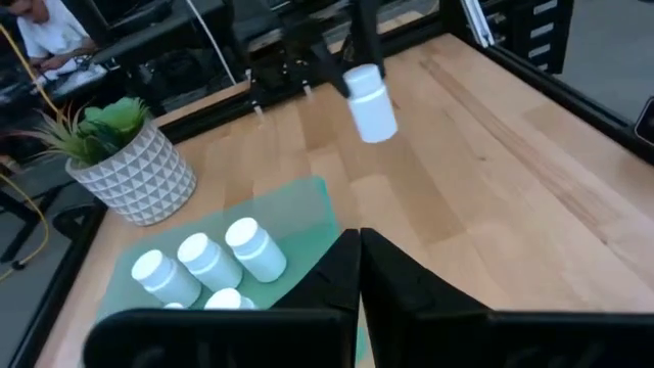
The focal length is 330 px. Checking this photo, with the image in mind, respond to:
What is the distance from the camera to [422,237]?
0.344 metres

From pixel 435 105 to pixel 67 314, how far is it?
58.5cm

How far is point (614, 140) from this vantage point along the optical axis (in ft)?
1.165

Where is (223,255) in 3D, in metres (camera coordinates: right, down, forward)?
(-0.115, 0.073, 0.355)

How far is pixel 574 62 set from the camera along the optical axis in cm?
175.3

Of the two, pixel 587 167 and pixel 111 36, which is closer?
pixel 587 167

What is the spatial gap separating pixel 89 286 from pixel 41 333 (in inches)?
2.73

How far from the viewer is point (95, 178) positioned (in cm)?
44.0

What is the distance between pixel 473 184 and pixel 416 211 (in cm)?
7.1

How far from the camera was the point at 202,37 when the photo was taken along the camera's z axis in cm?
88.7

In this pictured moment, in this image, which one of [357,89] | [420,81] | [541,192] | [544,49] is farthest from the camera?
[544,49]

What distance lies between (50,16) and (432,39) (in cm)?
249.8

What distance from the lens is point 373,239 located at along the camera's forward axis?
9.6 cm

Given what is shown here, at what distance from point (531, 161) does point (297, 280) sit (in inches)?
11.44

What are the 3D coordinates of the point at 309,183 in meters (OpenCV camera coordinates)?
(-0.023, -0.004, 0.365)

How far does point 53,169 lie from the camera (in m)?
2.905

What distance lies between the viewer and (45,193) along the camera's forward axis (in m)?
2.595

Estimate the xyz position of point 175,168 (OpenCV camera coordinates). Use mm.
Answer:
(-237, -30, 505)

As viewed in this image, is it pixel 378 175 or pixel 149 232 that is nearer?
pixel 378 175

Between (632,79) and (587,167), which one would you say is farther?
(632,79)

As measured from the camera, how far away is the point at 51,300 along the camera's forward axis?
44.5 centimetres

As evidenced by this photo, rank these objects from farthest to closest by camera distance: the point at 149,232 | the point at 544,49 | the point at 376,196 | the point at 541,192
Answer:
the point at 544,49, the point at 149,232, the point at 376,196, the point at 541,192

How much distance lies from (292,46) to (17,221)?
3.232m
